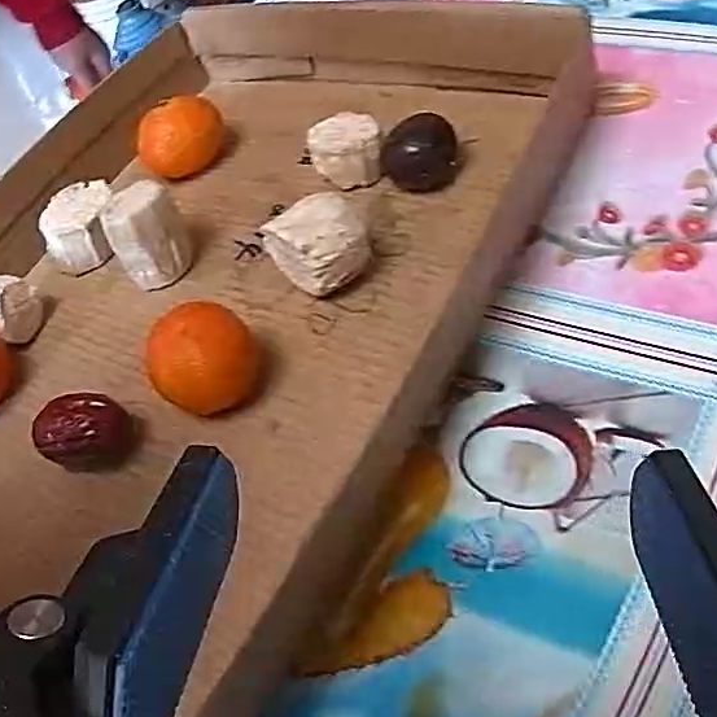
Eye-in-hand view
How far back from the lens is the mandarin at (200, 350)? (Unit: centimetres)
20.4 centimetres from the camera.
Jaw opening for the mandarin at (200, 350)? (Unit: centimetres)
About 3.2 centimetres across.
